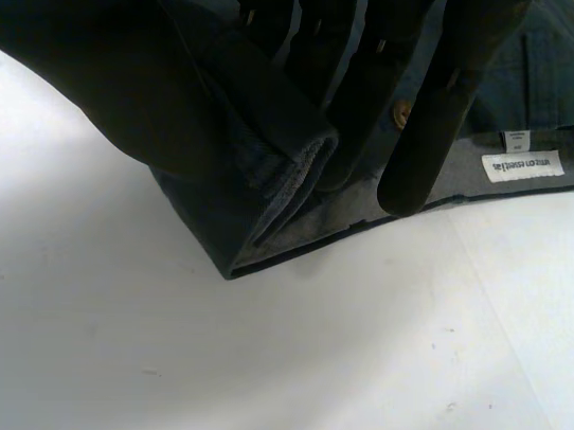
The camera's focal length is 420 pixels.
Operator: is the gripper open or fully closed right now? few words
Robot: Partly open, around dark fabric
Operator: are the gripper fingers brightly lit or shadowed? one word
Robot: Shadowed
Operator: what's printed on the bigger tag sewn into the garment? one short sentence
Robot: It has dark upside-down lettering that looks like "amazon essentials".
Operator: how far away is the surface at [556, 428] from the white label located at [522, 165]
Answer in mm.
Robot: 144 mm.
